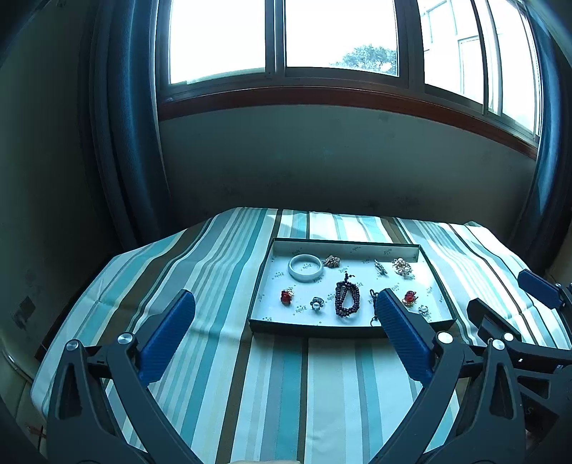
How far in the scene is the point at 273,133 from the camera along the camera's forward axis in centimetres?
77.1

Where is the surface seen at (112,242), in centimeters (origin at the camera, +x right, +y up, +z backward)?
(-73.0, -4.9, -71.1)

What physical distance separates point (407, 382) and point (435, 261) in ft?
1.055

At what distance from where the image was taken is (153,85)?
0.611 m

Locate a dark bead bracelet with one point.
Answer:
[347, 298]

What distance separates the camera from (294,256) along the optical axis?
0.467 meters

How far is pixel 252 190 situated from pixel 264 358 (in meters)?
0.729

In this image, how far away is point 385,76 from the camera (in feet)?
2.291

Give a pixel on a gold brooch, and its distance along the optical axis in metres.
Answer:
(402, 266), 0.406 metres

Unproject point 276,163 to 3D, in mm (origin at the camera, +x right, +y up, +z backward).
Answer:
(-37, 262, -834)

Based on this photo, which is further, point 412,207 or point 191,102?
point 412,207

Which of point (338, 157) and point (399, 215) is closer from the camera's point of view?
point (338, 157)

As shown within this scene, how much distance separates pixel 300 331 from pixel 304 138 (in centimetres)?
68.8

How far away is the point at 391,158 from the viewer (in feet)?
2.525

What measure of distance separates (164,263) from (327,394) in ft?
1.381

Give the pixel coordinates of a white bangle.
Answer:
(306, 267)

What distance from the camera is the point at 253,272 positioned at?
0.427 metres

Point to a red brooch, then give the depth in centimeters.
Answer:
[286,297], 35.3 centimeters

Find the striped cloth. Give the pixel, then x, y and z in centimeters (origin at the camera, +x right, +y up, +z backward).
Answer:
[222,375], at (-8.7, -19.7, -24.3)

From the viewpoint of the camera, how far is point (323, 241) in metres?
0.457

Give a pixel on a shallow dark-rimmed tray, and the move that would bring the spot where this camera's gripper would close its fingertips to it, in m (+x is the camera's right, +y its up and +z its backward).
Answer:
(260, 286), offset (-0.043, -0.059, -0.232)

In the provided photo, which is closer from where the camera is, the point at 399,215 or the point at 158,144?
the point at 158,144

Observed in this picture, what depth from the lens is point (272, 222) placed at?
2.060 feet
